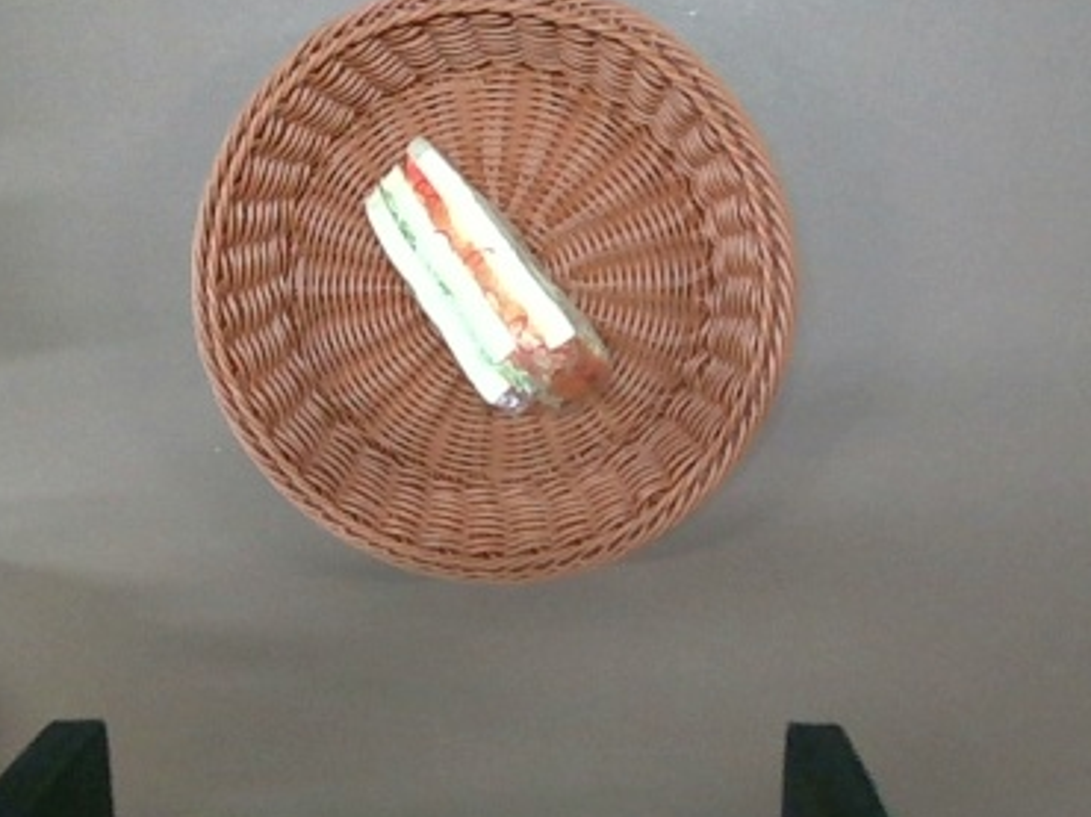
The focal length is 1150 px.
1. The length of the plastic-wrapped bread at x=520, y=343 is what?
5.3 in
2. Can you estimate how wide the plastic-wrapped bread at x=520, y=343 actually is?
2.1 in
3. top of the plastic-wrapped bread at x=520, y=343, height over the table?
4.7 in
